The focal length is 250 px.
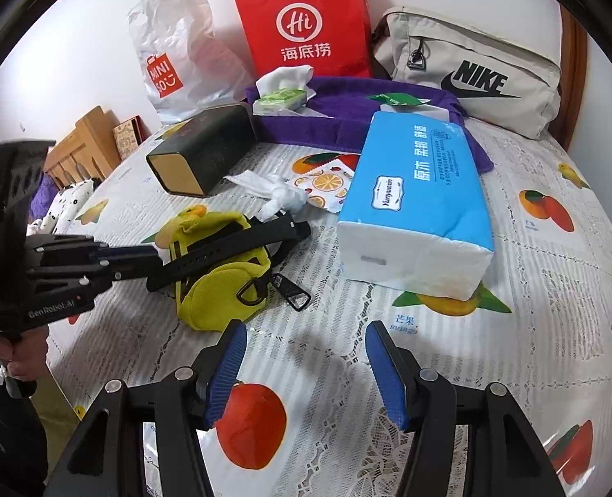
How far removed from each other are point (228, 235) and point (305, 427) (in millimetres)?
137

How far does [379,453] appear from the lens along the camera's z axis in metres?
0.09

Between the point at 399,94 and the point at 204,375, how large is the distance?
34.3 cm

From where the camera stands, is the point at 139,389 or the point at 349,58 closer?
the point at 139,389

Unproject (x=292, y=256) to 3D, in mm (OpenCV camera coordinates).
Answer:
(-10, 6, 186)

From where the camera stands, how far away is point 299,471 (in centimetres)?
9.4

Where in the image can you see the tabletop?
(546, 269)

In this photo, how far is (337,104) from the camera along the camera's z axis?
1.192 feet

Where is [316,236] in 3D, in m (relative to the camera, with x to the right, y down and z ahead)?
(0.008, -0.009, 0.196)

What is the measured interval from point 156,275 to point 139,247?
0.092ft

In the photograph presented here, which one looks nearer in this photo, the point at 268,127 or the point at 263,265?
the point at 263,265

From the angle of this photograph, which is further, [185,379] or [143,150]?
[143,150]

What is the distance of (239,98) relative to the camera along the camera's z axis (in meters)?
0.44

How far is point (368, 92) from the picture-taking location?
36.9cm

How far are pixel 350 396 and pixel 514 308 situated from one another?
0.422 feet

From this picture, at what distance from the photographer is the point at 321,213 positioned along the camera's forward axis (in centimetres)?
21.2

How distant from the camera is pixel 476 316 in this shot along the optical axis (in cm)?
13.1

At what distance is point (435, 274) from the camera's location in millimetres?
131
